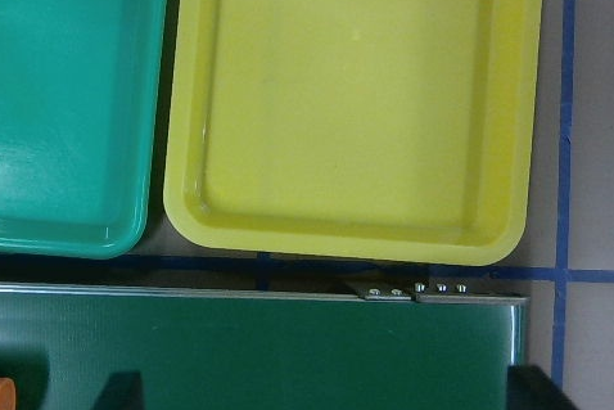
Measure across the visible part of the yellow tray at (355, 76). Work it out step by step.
Actual size: about 26.0 cm
Opposite edges: (179, 37), (535, 63)
Apparent size = sqrt((535 - 179)^2 + (63 - 37)^2) = 357 px
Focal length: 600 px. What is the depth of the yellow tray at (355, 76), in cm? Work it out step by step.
Distance = focal length * actual size / apparent size = 600 * 26.0 / 357 = 43.7 cm
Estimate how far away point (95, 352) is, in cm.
37.0
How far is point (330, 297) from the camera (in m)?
0.39
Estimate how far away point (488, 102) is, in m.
0.46
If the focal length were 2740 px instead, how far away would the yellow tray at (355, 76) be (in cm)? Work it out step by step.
Distance = focal length * actual size / apparent size = 2740 * 26.0 / 357 = 199.6 cm
